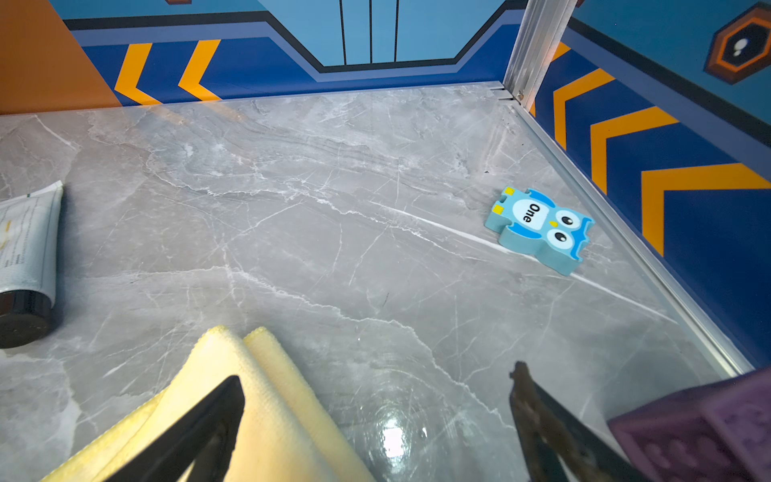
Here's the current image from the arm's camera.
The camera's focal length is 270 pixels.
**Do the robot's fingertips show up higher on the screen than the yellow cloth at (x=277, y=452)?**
Yep.

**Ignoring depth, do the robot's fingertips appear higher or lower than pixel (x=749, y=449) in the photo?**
Higher.

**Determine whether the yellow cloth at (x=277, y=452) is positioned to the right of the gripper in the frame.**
Nope.

